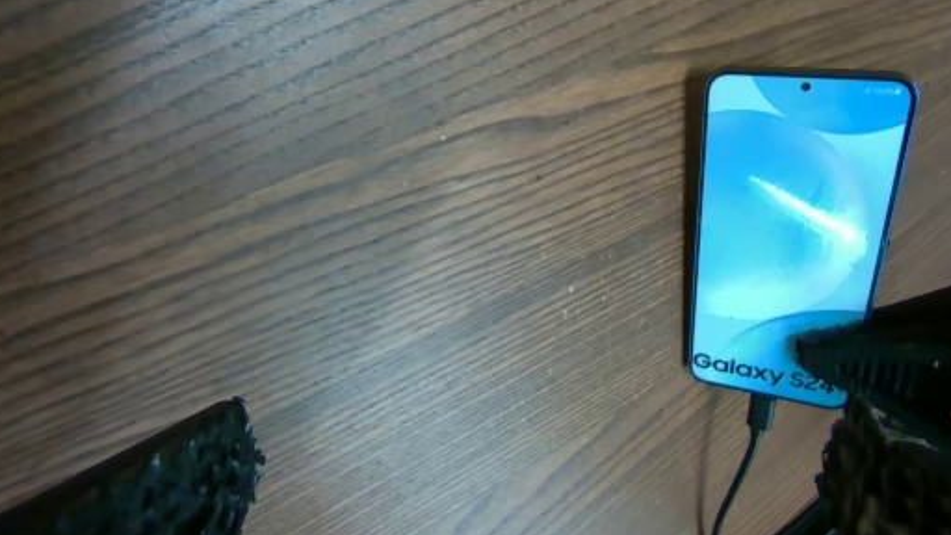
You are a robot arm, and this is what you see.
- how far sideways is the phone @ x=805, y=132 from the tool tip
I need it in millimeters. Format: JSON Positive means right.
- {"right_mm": 98}
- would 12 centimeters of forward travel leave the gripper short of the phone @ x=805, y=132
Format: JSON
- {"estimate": true}
